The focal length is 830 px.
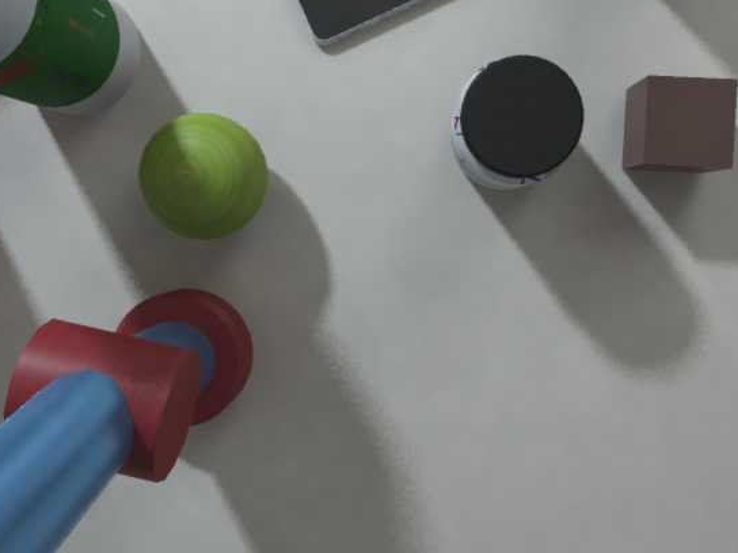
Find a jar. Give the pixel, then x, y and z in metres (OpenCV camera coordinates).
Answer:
[516, 122], at (0.082, -0.085, 0.456)

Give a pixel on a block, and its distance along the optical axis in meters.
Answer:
(680, 124), 0.502 meters

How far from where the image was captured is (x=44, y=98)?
505mm

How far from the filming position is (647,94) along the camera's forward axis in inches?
19.75

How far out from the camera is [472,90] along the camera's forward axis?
45.6 centimetres

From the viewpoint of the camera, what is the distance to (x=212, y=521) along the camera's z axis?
23.35 inches

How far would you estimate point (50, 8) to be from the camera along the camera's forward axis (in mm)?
435

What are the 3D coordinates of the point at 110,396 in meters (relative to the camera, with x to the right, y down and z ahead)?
(-0.120, 0.056, 0.394)

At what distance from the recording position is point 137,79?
57.5 centimetres

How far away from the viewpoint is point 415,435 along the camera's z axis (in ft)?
1.903

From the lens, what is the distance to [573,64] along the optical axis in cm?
55.6
